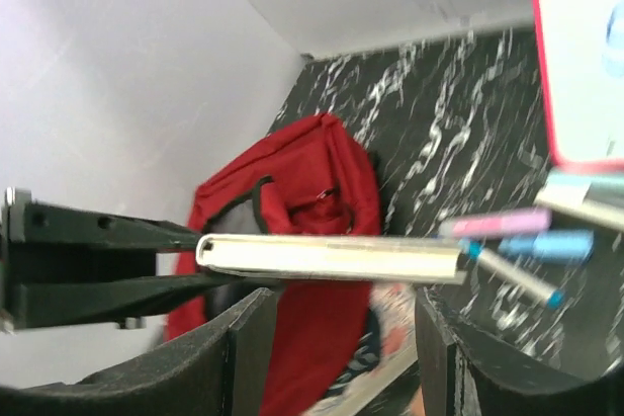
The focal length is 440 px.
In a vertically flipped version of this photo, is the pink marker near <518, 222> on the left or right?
right
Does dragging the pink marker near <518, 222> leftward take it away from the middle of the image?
no
